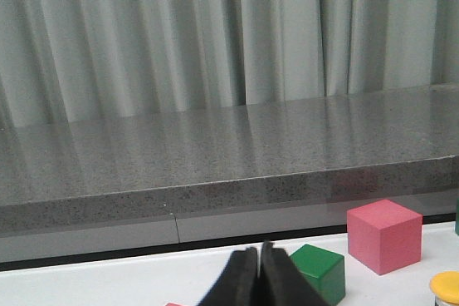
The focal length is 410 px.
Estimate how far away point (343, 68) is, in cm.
109.4
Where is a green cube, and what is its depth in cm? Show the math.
Pixel: (320, 266)
Edges: (303, 245), (345, 290)
Apparent span = √((345 − 303)² + (290 − 245)²) = 62 px
Actual span ≈ 6.2 cm
Distance = focal length × actual span ÷ apparent span = 410 × 6.2 ÷ 62 = 41.0 cm
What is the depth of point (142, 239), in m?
0.55
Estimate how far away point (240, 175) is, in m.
0.54
